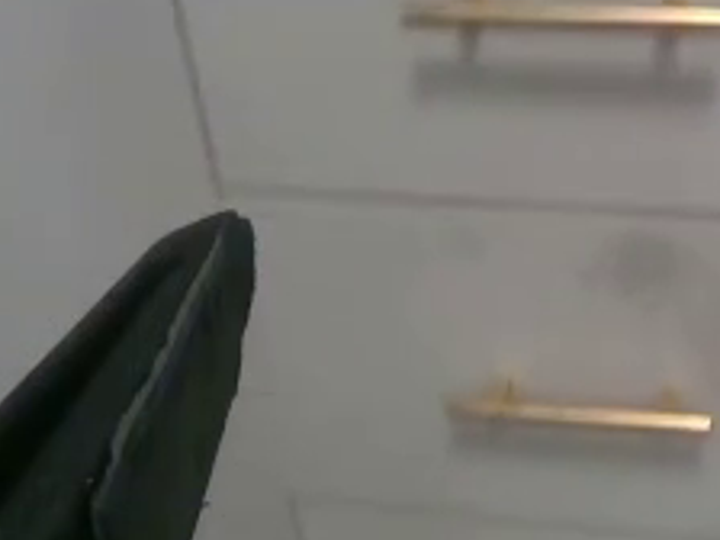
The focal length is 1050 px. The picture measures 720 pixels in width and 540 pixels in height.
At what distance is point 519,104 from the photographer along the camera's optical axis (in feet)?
1.706

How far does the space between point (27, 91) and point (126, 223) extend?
0.295ft

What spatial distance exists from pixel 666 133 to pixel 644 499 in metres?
0.261

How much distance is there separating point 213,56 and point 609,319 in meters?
0.252

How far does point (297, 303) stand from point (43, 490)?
0.555m

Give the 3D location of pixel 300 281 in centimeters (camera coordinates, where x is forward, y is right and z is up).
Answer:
(63.4, -3.2, -0.7)

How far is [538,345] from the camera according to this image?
0.604 m

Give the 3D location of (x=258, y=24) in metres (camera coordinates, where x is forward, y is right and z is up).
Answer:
(0.546, -0.048, 0.122)

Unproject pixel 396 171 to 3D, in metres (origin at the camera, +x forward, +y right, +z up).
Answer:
(0.568, 0.021, 0.052)

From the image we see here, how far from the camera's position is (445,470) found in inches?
27.19

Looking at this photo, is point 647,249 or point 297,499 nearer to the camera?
point 647,249

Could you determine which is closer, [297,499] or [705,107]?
[705,107]

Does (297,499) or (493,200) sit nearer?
(493,200)

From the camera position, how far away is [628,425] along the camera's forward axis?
1.938ft

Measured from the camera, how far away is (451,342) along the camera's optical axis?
62.4cm

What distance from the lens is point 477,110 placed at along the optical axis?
0.531 m

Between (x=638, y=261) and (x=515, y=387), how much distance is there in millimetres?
123

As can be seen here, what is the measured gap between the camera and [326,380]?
677 millimetres

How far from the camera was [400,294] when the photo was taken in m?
0.616

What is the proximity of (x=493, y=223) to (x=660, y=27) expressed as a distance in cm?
14.8

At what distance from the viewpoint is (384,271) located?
24.01 inches
